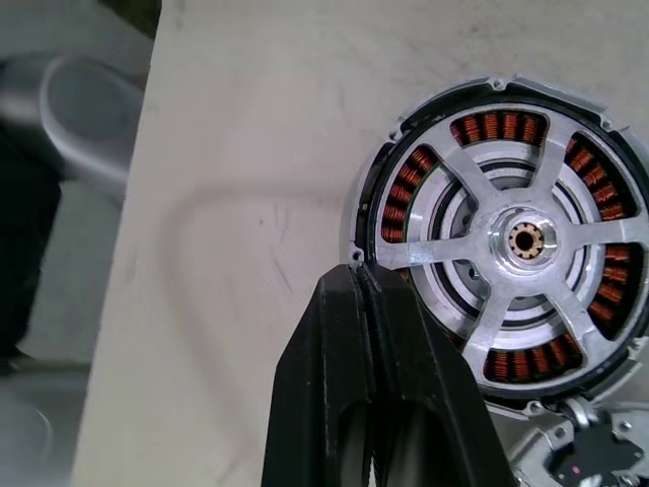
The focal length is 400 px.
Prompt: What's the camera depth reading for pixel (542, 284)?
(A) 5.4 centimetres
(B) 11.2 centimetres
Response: B

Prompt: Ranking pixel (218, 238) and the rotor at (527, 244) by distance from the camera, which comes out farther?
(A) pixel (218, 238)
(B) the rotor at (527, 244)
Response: A

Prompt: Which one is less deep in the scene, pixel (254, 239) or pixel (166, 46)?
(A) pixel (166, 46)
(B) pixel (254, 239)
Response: B

